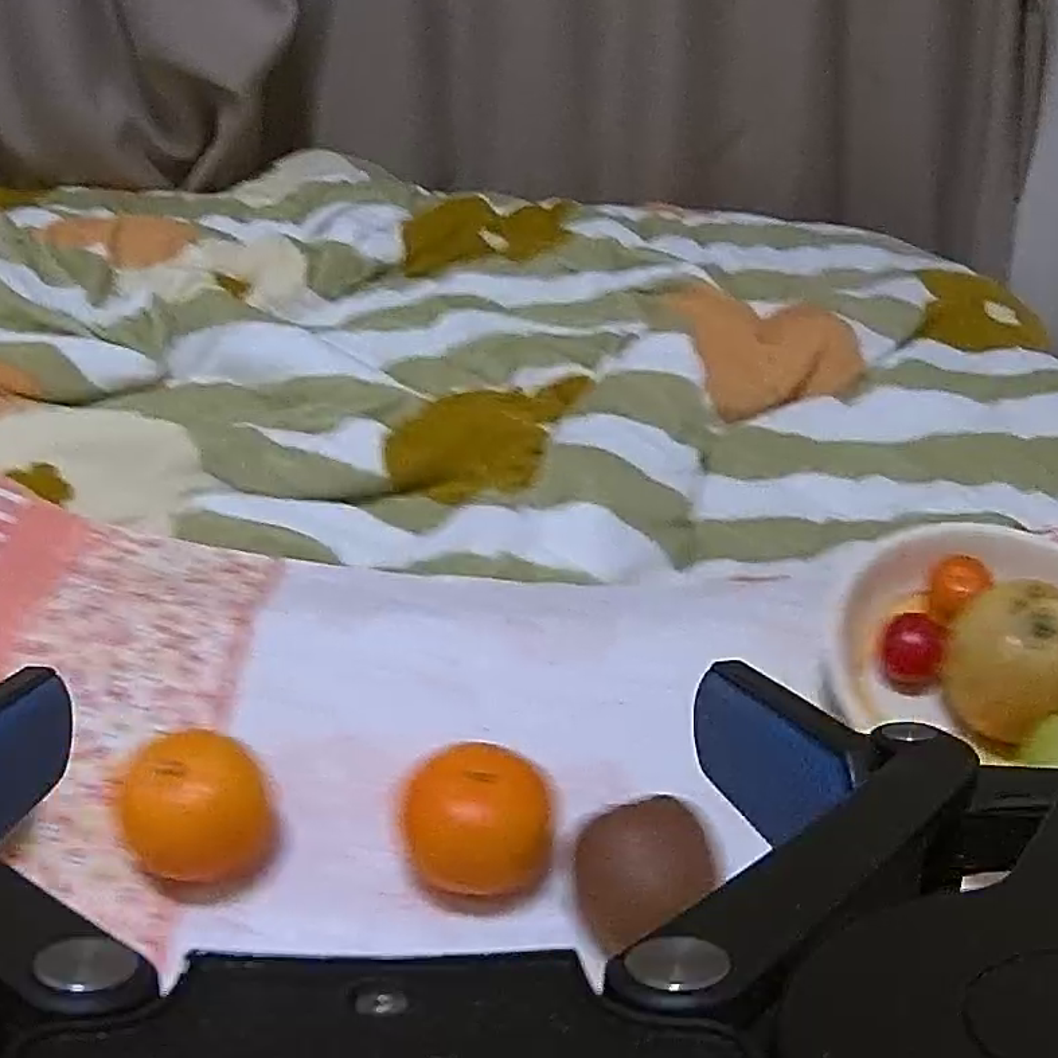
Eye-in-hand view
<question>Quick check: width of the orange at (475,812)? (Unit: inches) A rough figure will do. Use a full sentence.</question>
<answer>The orange at (475,812) measures 2 in across.</answer>
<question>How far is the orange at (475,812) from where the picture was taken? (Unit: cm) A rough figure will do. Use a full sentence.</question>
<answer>The depth of the orange at (475,812) is 33 cm.</answer>
